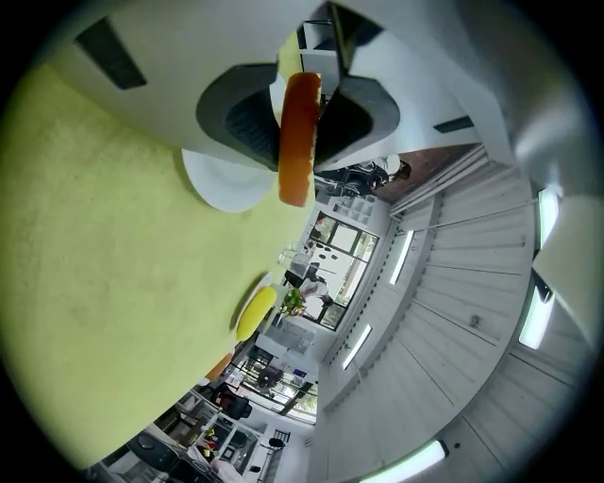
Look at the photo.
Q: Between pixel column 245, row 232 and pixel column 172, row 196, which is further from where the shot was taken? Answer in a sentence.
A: From the camera's viewpoint, the farther of pixel column 172, row 196 and pixel column 245, row 232 is pixel column 245, row 232.
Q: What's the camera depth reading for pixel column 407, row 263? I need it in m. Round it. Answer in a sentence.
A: The camera sees pixel column 407, row 263 at a depth of 2.8 meters.
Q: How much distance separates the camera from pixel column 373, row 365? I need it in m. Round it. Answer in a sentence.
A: By my estimate, pixel column 373, row 365 is 2.1 meters from the camera.
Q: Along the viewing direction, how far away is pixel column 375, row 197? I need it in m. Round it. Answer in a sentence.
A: By my estimate, pixel column 375, row 197 is 4.1 meters from the camera.
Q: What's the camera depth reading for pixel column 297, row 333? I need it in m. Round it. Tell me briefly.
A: Pixel column 297, row 333 is at a depth of 3.8 meters.
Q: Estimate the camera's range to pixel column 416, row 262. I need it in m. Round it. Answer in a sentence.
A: By my estimate, pixel column 416, row 262 is 2.3 meters from the camera.
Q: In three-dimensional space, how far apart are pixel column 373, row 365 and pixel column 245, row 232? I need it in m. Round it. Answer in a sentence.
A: Pixel column 245, row 232 lies at a distance from pixel column 373, row 365 of about 3.5 meters.
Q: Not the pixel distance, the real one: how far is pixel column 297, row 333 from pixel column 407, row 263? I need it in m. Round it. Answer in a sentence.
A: The distance from pixel column 297, row 333 to pixel column 407, row 263 is 3.5 meters.
